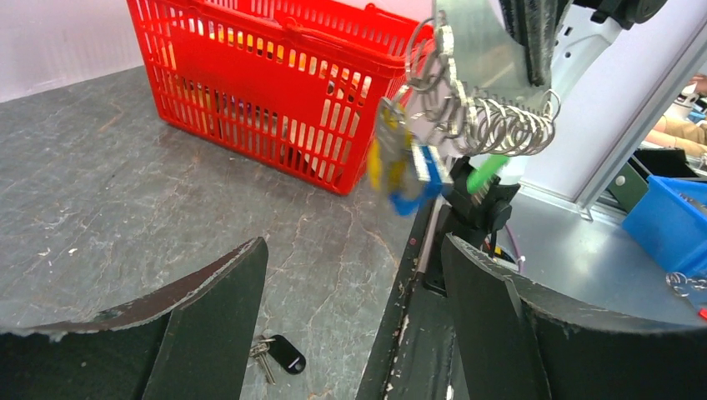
Q: To head to the black-capped key at pixel column 283, row 352, should the coil at pixel column 489, row 127 move down or up in the image?
[A] up [B] down
A: B
Q: Does the black-capped key at pixel column 283, row 352 lie closer to the camera than the coil at pixel column 489, row 127, or farther from it?
[A] farther [B] closer
A: A
Q: Which way must the coil at pixel column 489, row 127 move to be centred horizontally in the photo, right or left?
[A] left [B] right
A: A
Q: Is the black-capped key at pixel column 283, row 352 sitting left or right of the coil at pixel column 489, row 127 in the photo?
[A] left [B] right
A: A
